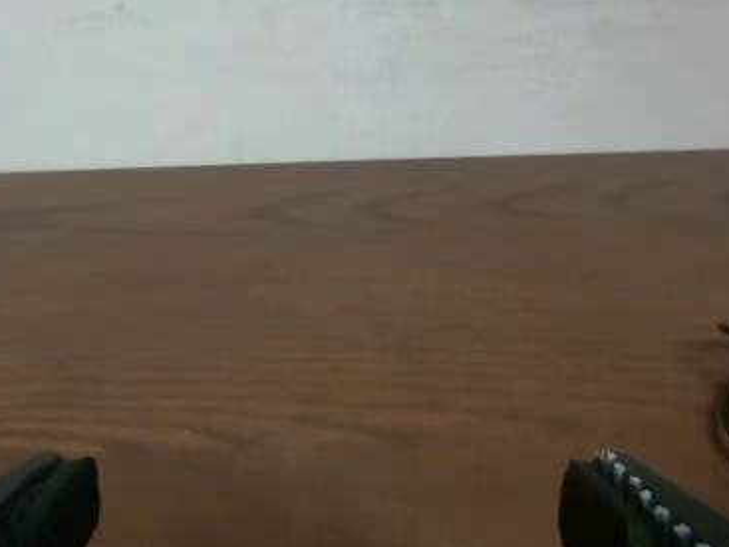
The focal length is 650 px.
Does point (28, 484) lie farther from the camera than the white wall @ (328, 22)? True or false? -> false
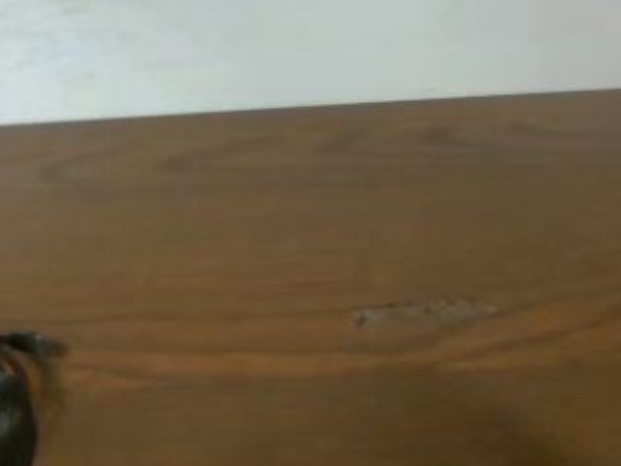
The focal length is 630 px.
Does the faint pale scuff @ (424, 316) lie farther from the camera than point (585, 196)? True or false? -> false
